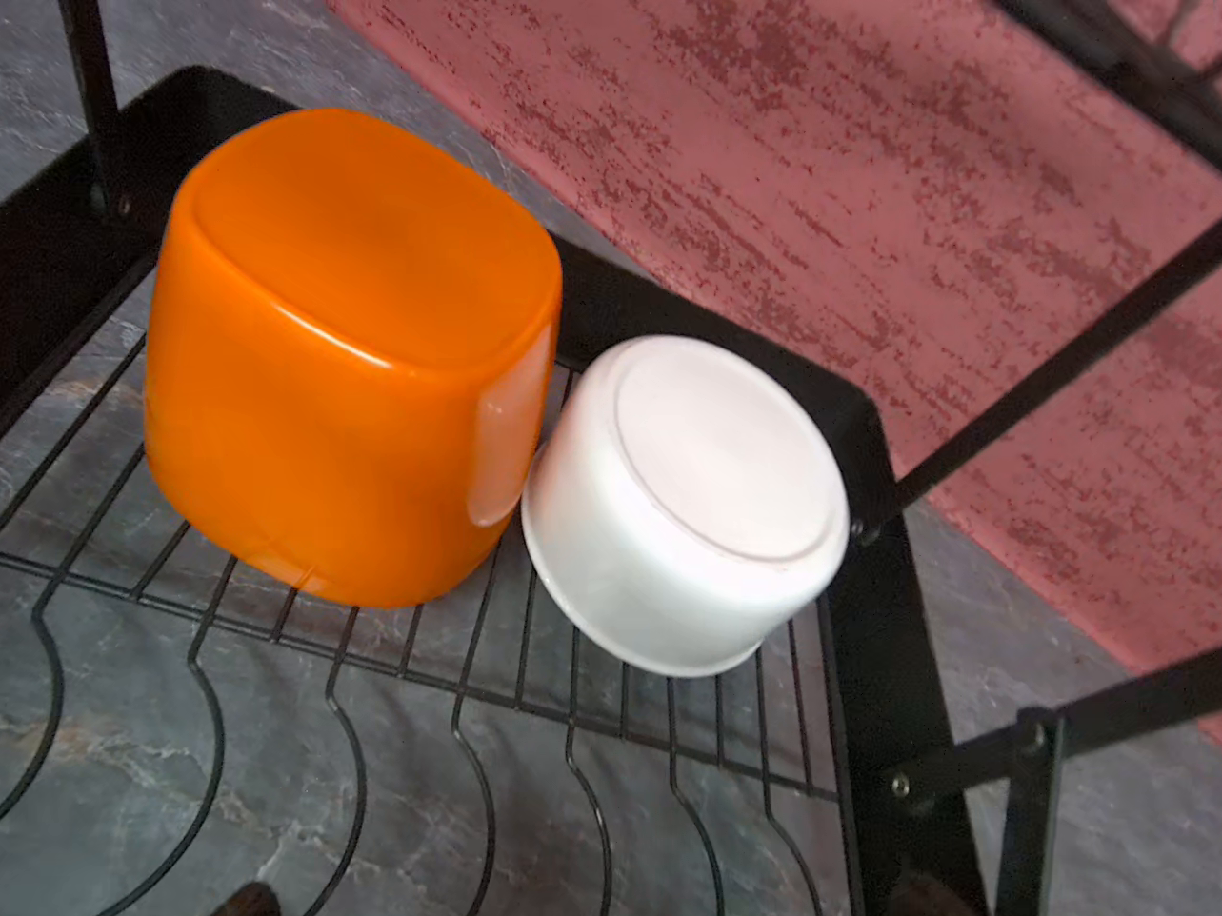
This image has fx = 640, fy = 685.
Query: Determine the physical width of the white bowl seen at 687,506. (Unit: centimetres) No need to be exact.
Result: 9 centimetres
Query: what is distance between the orange bowl seen at 356,299 and the white bowl seen at 687,506
(Unit: centimetres) No need to be exact.
Result: 10 centimetres
Query: Distance from camera: which is greater, the orange bowl seen at 356,299 or the white bowl seen at 687,506?
Result: The white bowl
